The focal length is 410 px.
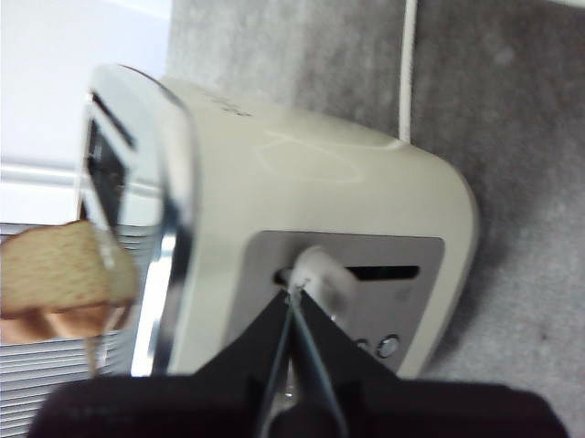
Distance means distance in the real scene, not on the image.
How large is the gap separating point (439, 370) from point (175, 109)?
20.6cm

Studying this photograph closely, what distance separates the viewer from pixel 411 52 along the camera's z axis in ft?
0.892

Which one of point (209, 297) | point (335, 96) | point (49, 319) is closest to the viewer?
point (209, 297)

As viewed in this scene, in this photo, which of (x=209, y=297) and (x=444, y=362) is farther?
(x=444, y=362)

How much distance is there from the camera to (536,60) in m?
0.207

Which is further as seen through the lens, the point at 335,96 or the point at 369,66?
the point at 335,96

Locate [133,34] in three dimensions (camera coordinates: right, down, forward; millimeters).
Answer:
(-435, -483, 1087)

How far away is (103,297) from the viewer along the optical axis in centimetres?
19.9

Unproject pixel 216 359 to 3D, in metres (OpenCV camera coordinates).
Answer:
(-0.017, 0.030, 0.086)

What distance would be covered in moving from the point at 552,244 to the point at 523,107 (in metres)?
0.071

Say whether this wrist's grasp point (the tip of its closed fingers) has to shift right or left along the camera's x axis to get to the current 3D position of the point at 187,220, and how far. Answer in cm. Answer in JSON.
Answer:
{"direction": "left", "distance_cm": 3.6}

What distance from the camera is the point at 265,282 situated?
15.2 centimetres

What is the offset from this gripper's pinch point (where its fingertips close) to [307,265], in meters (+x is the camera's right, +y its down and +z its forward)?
(0.003, -0.009, 0.012)

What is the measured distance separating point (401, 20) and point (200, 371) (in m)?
0.272

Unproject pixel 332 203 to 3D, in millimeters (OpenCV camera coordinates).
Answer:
(13, -6, 164)

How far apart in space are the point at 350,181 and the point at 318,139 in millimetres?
22

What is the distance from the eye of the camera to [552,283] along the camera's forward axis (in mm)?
198

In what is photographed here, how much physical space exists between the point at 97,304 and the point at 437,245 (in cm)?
16.6

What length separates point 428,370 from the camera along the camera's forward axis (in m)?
0.253

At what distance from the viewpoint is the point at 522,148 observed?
211 millimetres

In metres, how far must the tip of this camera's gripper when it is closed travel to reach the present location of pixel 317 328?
0.032

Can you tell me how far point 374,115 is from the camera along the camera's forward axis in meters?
0.315

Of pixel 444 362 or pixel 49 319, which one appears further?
pixel 444 362

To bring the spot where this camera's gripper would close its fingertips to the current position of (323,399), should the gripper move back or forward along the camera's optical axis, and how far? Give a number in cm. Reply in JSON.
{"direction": "back", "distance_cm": 5.0}

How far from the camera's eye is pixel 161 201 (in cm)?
13.6

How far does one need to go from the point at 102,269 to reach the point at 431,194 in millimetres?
173

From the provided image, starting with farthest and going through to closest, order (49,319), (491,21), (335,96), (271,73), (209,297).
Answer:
1. (271,73)
2. (335,96)
3. (491,21)
4. (49,319)
5. (209,297)
